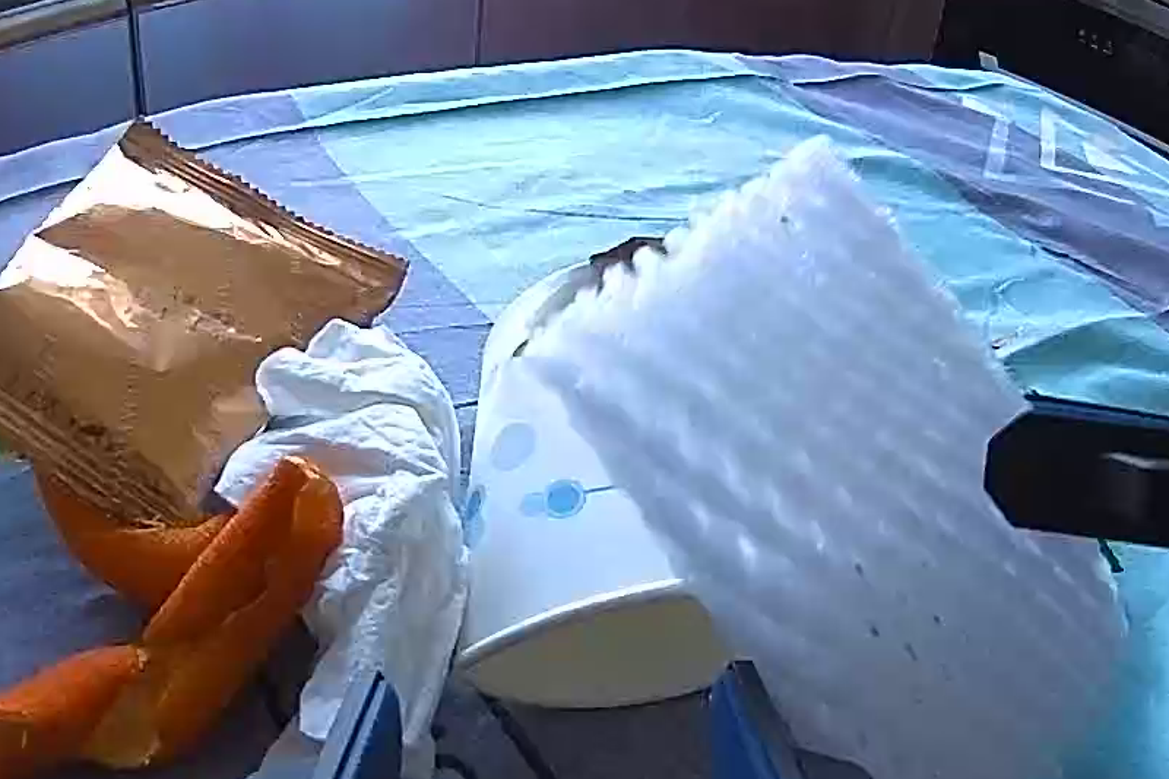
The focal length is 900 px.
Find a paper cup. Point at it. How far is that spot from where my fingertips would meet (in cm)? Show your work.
Where the fingertips would meet: at (554, 698), depth ≈ 13.1 cm
Paper cup: at (572, 561), depth ≈ 14.1 cm
Forward = object depth − fingertip depth = 14.1 − 13.1 = 1.0 cm
Right of the fingertips ≈ 0.3 cm
Down from the fingertips ≈ -1.9 cm
Straight-line distance = √(forward² + right² + down²) = √(1.0² + 0.3² + (-1.9)²) = 2.2 cm
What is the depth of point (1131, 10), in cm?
112.6
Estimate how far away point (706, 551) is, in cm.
11.4
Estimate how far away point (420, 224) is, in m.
0.297
